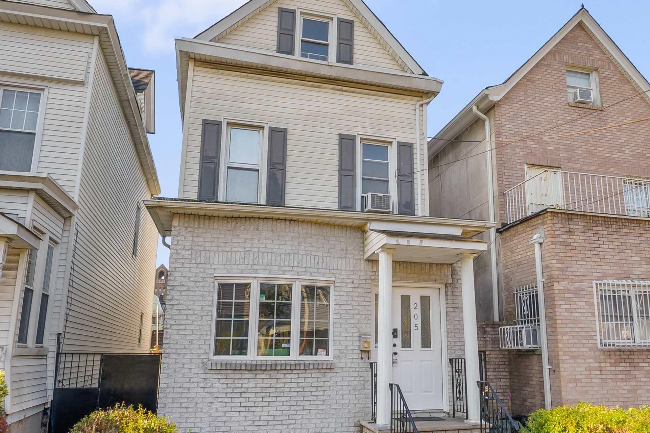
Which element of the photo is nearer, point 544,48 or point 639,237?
point 639,237

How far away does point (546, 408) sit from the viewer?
31.3ft

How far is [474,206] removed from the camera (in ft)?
42.6

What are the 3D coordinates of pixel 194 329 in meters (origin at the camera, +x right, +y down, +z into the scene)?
(-2.07, 1.82, 8.84)

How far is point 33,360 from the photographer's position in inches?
340

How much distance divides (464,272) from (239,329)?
12.8ft

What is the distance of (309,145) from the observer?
409 inches

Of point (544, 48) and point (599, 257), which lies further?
point (544, 48)

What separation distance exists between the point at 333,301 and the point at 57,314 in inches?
186

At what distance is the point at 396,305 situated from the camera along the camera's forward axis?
31.4 ft

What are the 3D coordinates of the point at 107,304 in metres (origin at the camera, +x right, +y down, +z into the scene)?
(-5.19, 2.12, 13.46)

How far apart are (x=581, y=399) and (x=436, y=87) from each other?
6606mm

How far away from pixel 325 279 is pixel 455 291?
2501 mm

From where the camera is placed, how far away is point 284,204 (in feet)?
32.6

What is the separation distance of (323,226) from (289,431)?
11.4 feet

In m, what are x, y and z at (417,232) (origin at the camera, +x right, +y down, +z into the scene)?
(1.54, 0.27, 8.77)

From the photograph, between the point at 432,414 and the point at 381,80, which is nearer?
the point at 432,414

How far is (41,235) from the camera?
8771 millimetres

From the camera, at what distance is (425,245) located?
862 centimetres

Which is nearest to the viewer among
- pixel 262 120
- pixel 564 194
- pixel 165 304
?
pixel 165 304

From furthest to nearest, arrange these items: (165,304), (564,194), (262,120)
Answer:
(564,194) → (262,120) → (165,304)

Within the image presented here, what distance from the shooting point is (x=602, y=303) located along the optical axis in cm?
970

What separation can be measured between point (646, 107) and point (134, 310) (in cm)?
1609
